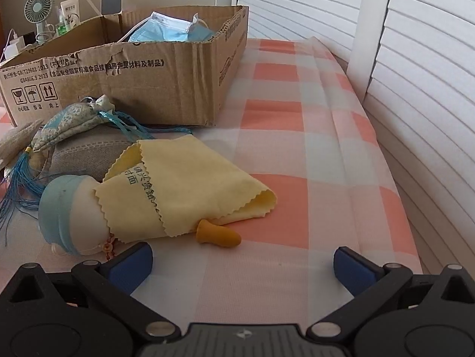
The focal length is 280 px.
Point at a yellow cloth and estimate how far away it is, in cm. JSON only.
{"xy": [192, 187], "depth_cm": 16.2}
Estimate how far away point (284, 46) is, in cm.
42.5
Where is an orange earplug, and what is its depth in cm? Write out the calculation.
Location: (218, 235)
Edge pixels: (196, 229), (238, 244)
Span in pixels = √((238 - 196)² + (244 - 229)²) = 45 px
Actual span ≈ 2.5 cm
Distance = focal length × actual span / span in pixels = 280 × 2.5 / 45 = 15.6 cm
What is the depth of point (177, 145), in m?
0.192
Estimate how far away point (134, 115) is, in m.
0.231
